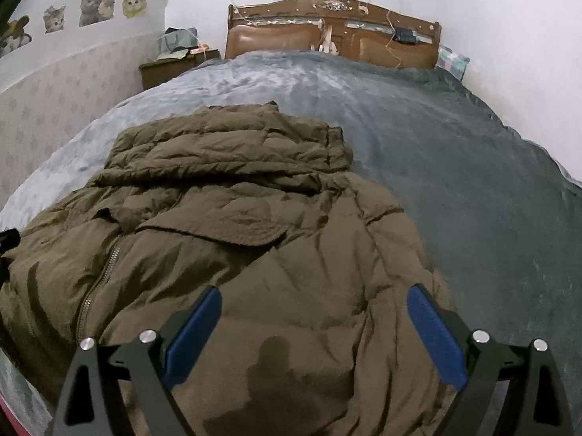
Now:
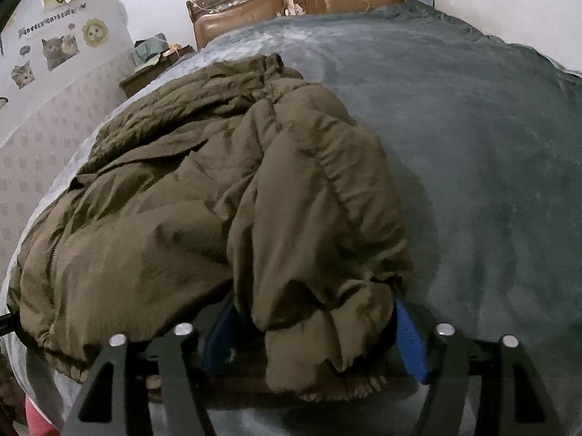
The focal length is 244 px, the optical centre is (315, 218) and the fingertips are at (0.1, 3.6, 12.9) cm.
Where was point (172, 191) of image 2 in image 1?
[264, 302]
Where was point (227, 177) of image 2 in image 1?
[333, 309]
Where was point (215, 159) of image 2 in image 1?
[307, 274]
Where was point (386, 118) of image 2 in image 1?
[434, 236]
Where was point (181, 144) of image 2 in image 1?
[254, 227]
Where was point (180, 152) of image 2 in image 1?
[259, 244]
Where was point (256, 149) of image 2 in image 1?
[359, 285]
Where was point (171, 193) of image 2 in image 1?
[267, 307]
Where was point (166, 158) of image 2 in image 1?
[244, 246]
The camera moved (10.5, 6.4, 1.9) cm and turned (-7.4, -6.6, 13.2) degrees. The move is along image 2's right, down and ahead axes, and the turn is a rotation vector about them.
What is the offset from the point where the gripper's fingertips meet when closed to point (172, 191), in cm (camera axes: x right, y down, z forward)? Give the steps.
Match in image 1: (264, 302)
Lens distortion: too large to triangulate
Depth by eye ≈ 15.5 cm
Right of the camera ≈ -10.4 cm
Down from the camera ≈ -2.0 cm
Offset = (right, down, depth) - fingertips = (-10.4, -2.0, 15.5) - (0.1, 3.6, 12.9) = (-10.5, -5.6, 2.6) cm
Between the fingers? no
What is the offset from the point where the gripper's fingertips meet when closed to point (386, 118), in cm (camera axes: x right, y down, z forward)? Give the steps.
Match in image 1: (434, 236)
Lens distortion: too large to triangulate
Depth by eye ≈ 25.6 cm
Right of the camera ≈ 8.2 cm
Down from the camera ≈ -11.6 cm
Offset = (right, down, depth) - fingertips = (8.2, -11.6, 25.6) - (0.1, 3.6, 12.9) = (8.1, -15.2, 12.7) cm
Between the fingers? no
